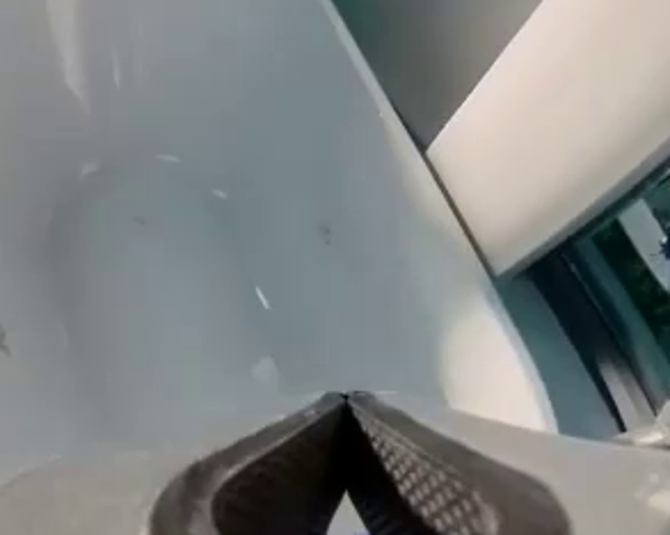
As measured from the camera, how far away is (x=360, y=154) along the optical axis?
0.518 meters

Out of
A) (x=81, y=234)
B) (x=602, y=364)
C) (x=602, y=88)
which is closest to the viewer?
(x=602, y=88)

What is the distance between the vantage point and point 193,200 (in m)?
0.759

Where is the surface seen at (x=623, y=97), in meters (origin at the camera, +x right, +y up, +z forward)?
(0.285, 0.163, 0.252)

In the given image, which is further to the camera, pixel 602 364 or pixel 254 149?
pixel 254 149

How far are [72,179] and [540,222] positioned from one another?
0.867 m

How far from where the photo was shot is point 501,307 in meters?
0.397

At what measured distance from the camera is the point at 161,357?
60.3 centimetres

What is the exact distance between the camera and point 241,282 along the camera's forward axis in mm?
719

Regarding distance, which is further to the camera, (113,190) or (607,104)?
(113,190)

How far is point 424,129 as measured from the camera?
65.8 centimetres

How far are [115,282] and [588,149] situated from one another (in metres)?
0.789

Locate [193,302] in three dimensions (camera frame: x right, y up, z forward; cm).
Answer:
(-28.3, -7.4, 66.7)

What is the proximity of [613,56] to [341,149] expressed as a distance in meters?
0.401

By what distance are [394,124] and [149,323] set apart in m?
0.563

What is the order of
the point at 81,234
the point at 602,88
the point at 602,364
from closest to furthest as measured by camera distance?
the point at 602,88
the point at 602,364
the point at 81,234

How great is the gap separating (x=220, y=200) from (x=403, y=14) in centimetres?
58.4

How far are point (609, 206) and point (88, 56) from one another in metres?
0.897

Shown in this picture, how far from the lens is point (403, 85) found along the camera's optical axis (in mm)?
672

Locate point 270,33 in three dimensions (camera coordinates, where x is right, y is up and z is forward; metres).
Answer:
(-0.133, 0.467, 0.595)

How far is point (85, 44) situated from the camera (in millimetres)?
518

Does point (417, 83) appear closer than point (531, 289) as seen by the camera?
No

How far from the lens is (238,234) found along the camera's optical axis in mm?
739
